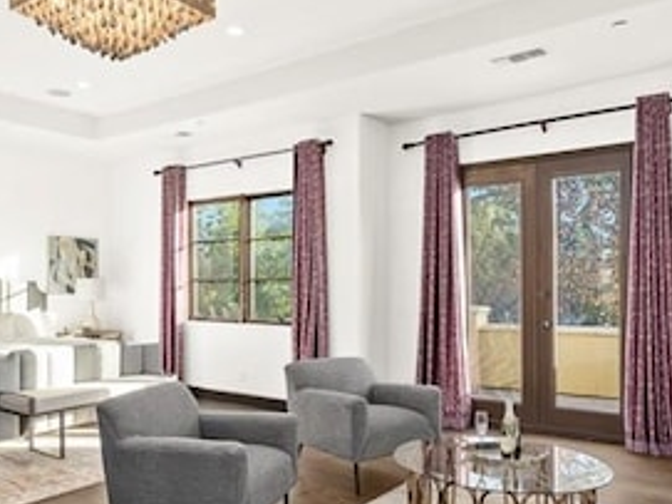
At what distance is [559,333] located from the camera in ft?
18.2

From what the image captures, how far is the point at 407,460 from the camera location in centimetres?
304

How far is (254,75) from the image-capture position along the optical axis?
5744 millimetres

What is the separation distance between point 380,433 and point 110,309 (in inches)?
193

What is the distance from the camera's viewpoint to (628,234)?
5.27 m

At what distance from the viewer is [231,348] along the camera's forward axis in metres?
7.00

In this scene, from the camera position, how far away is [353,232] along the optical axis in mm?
6128

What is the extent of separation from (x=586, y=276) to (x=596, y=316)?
325 millimetres

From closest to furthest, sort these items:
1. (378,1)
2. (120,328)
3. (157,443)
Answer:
(157,443), (378,1), (120,328)

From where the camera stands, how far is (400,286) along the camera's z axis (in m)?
6.32

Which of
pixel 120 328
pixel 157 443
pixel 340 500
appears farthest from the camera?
pixel 120 328

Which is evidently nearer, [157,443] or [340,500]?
[157,443]

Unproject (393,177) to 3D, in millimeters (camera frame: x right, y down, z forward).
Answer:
(504, -700, 6466)

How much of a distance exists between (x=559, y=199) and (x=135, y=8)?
12.0 ft

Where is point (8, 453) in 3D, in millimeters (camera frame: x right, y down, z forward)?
(-2411, 1478, 4408)

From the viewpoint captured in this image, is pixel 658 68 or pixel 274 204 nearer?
pixel 658 68

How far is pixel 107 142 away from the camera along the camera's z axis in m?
6.94

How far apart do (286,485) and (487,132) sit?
3.86 meters

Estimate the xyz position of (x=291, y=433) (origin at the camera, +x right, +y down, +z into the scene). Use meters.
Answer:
(-0.24, 0.92, 3.21)

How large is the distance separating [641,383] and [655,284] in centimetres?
73

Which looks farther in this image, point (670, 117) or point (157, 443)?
point (670, 117)

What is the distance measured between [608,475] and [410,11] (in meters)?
3.18

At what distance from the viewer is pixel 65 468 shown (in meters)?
4.12
